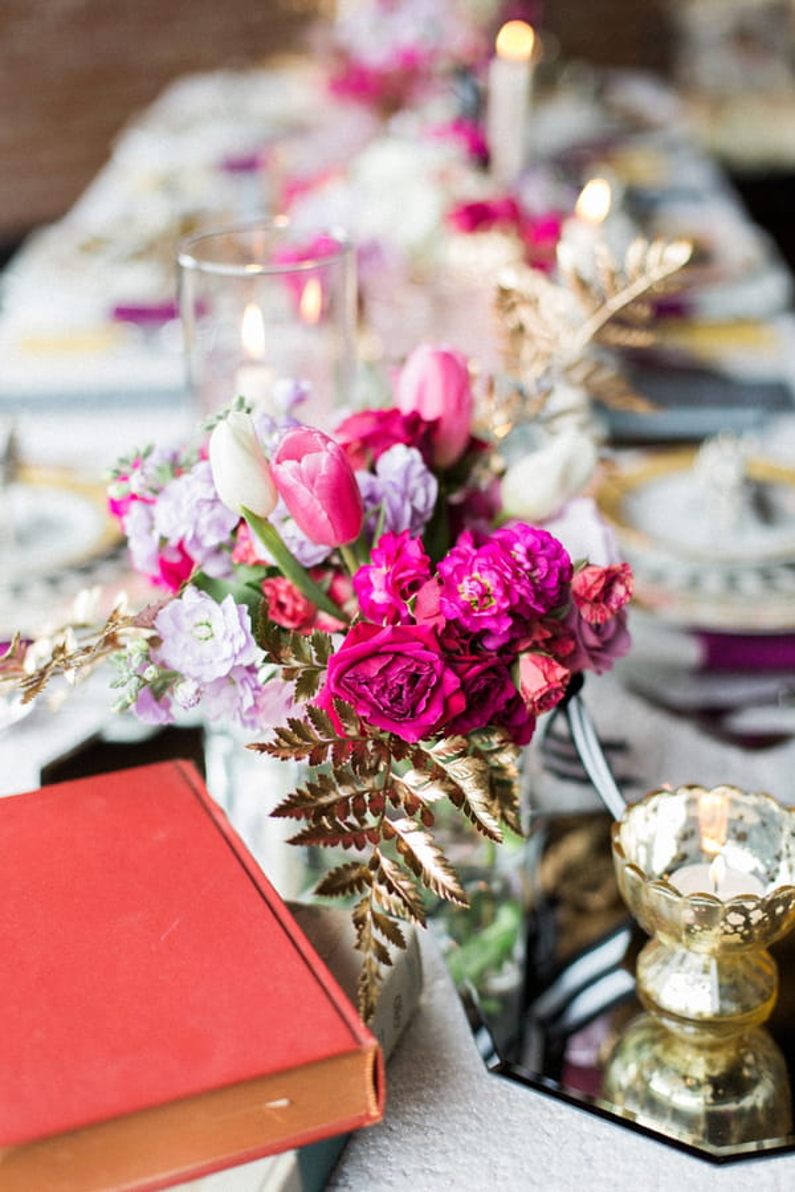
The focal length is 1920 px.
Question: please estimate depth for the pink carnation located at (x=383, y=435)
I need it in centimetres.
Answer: 78.7 centimetres

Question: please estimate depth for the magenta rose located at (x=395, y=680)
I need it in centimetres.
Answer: 69.0 centimetres

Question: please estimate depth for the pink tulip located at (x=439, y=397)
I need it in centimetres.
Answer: 80.9 centimetres

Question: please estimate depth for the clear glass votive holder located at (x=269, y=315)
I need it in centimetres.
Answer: 113.9 centimetres

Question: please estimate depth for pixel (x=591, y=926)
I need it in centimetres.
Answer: 86.4 centimetres

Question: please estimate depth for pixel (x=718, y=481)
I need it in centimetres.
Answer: 114.5 centimetres

